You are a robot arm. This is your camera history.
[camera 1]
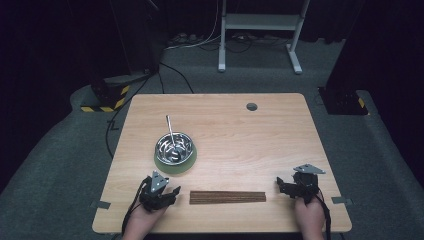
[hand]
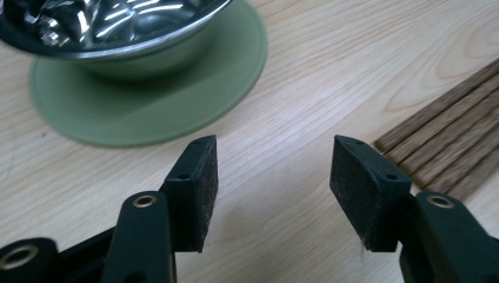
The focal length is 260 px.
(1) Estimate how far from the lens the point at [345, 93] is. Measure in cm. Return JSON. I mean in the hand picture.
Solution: {"result_cm": 15.4}
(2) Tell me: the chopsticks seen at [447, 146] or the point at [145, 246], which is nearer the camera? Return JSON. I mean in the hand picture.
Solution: {"result": "point at [145, 246]"}
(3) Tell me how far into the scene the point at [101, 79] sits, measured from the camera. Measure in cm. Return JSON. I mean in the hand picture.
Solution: {"result_cm": 16.0}
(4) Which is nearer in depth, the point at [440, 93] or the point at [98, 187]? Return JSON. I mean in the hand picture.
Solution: {"result": "point at [98, 187]"}
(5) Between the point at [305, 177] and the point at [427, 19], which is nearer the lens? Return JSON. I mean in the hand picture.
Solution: {"result": "point at [305, 177]"}
